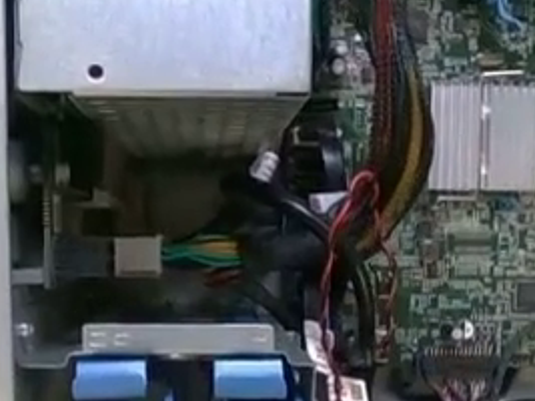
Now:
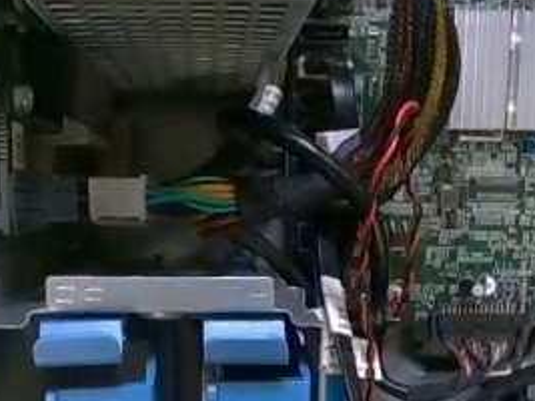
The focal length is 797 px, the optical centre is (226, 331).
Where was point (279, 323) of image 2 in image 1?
[278, 363]
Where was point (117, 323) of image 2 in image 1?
[141, 364]
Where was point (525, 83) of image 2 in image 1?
[496, 149]
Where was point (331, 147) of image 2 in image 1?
[323, 208]
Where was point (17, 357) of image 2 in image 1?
[52, 393]
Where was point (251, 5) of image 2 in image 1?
[254, 101]
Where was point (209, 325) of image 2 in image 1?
[219, 365]
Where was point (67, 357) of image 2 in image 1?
[99, 393]
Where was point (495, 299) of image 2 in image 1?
[474, 342]
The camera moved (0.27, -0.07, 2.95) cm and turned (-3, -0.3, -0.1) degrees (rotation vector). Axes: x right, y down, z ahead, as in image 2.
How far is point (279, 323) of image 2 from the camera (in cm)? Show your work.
Same point in image 1: (278, 363)
Lens distortion: small
With the camera's turn undone = (278, 363) rotated by (3, 0.3, 0.1) degrees = (282, 321)
Shift in x = 282 - 279 = 3 px, too small to triangulate
Depth by eye ≈ 15.5 cm
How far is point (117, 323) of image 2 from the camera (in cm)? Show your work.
Same point in image 1: (141, 364)
Lens distortion: small
With the camera's turn undone = (141, 364) rotated by (3, 0.3, 0.1) degrees = (145, 322)
Shift in x = 145 - 117 = 28 px
Pixels from centre = 145 - 226 = -81 px
Depth = (focal length × move right - pixels from centre × move ahead) / shift = (797 × 0.27 - (-81) × 2.95) / 28 = (215.19 - (-238.95)) / 28 = 454.14 / 28 = 16.2 cm
